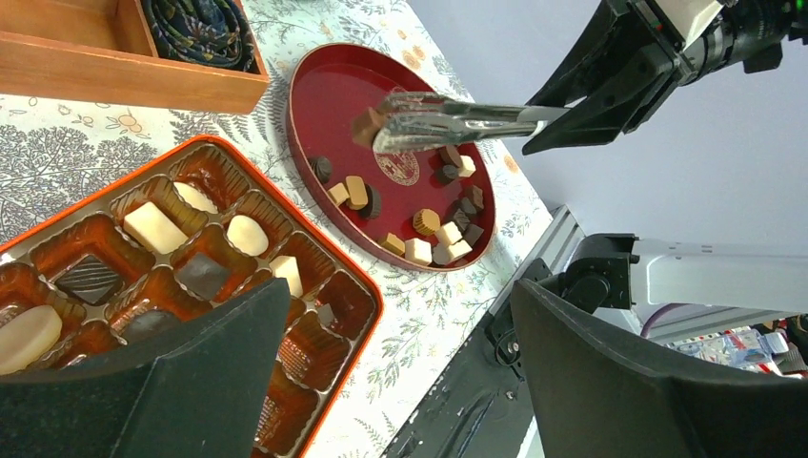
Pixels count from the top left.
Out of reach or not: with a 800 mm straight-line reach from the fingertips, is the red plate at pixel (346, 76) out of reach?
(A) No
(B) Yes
(A) No
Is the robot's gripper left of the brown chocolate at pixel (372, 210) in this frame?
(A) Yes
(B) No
(B) No
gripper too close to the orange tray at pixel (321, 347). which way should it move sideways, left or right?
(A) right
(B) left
(A) right
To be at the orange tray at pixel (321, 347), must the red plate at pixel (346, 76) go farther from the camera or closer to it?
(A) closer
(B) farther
(A) closer
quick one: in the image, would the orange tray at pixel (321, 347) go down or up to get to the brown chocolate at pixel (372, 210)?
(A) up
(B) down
(A) up
